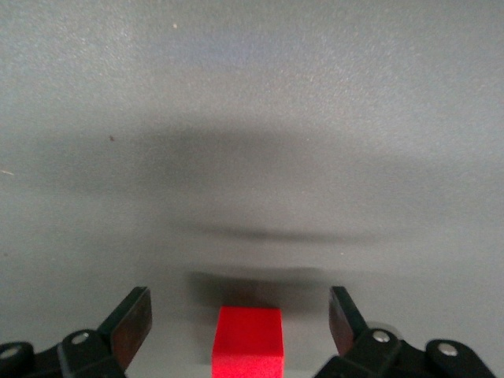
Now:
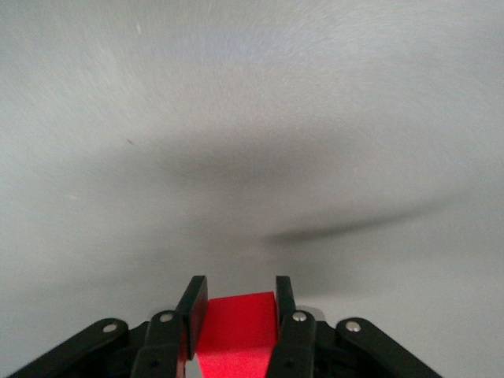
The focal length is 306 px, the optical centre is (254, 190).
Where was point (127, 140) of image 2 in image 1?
[108, 135]
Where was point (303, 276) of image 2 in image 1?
hidden
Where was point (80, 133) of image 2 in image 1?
[54, 105]
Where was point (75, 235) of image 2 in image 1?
out of view
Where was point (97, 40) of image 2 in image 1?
[121, 16]
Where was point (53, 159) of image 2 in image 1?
[4, 120]
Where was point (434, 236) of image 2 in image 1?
hidden
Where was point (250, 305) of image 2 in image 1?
moved
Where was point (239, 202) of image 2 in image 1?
[207, 247]
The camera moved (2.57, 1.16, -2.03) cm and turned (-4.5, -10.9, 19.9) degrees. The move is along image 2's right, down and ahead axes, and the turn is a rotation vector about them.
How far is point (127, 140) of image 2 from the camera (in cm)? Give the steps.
Match in image 1: (108, 135)
Lens distortion: small
Without the rotation = (108, 135) rotated by (4.5, 10.9, -19.9) degrees = (159, 156)
Shift in x = 159 - 127 = 32 px
Pixels from centre = 159 - 254 = -95 px
Depth = (focal length * move right - pixels from centre * move ahead) / shift = (306 * 2.57 - (-95) * (-2.03)) / 32 = (786.42 - 192.85) / 32 = 593.57 / 32 = 18.5 cm
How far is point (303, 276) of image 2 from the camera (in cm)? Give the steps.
Match in image 1: hidden, so can't triangulate
Depth by eye ~ 20.7 cm
